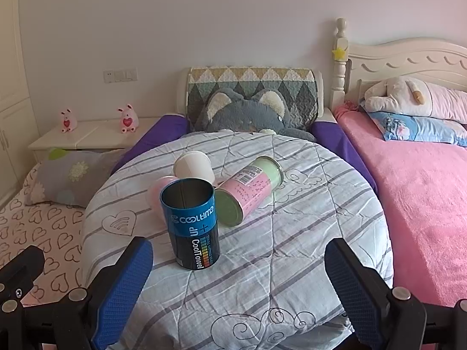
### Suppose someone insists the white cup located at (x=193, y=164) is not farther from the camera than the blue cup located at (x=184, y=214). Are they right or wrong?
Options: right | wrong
wrong

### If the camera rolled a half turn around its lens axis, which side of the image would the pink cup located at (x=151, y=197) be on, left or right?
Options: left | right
right

